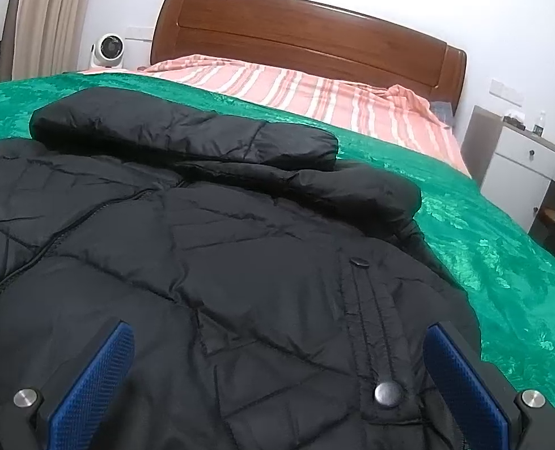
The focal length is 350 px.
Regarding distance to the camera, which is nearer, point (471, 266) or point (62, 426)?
point (62, 426)

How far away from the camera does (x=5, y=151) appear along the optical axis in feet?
0.92

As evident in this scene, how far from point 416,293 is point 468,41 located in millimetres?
1892

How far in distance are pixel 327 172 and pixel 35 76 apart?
2115 mm

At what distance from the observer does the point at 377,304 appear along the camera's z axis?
0.645 ft

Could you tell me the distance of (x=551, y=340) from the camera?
0.25 meters

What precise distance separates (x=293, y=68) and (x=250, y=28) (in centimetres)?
32.8

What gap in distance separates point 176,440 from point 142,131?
342 millimetres

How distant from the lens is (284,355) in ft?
0.48

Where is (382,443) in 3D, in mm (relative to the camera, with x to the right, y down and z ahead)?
(41, 86, 115)

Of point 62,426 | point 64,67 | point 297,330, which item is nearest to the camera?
point 62,426

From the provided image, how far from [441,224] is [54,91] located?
87.8cm

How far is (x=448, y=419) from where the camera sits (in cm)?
12.7

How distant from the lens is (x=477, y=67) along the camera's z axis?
5.057 feet

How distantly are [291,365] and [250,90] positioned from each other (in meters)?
1.33

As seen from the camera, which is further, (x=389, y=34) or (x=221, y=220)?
(x=389, y=34)

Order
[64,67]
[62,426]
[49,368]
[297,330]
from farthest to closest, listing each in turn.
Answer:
[64,67]
[297,330]
[49,368]
[62,426]

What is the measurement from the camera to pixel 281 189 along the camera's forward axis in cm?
34.2

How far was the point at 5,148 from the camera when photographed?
0.29m

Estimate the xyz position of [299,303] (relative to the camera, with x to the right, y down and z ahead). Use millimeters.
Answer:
(11, 41, 181)

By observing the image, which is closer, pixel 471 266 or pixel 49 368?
pixel 49 368

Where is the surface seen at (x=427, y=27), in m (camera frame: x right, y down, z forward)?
(0.788, -1.038, 1.515)

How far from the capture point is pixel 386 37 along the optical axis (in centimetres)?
154.0
